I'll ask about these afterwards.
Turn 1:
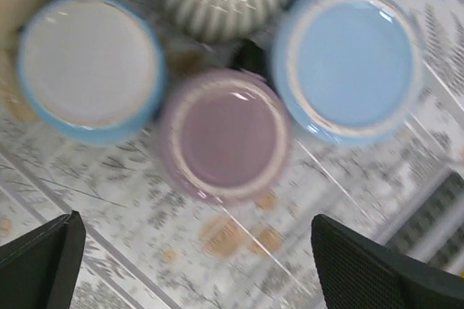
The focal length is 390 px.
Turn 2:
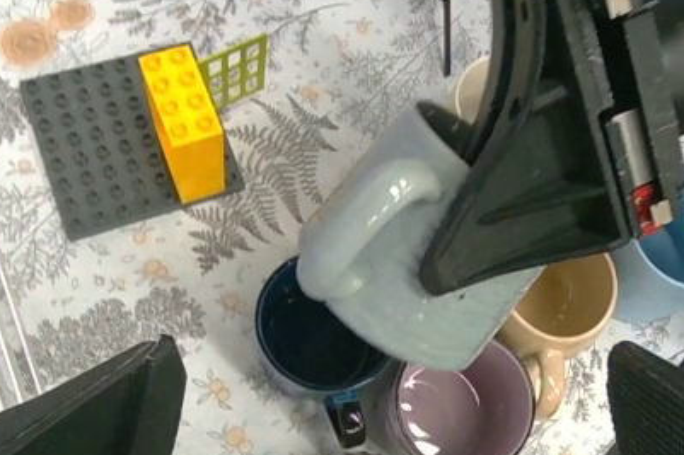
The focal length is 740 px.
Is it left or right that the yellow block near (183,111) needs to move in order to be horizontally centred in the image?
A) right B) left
A)
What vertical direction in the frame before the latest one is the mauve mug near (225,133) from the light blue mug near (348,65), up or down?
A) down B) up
A)
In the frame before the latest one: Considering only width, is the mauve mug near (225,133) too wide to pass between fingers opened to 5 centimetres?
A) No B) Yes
B)
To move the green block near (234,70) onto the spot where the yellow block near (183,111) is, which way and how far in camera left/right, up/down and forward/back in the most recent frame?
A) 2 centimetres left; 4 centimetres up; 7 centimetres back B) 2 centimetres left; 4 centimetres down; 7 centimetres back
B)
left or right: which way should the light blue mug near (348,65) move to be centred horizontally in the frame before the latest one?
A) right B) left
B)
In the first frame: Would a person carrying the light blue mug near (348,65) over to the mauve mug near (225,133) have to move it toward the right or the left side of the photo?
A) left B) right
A)
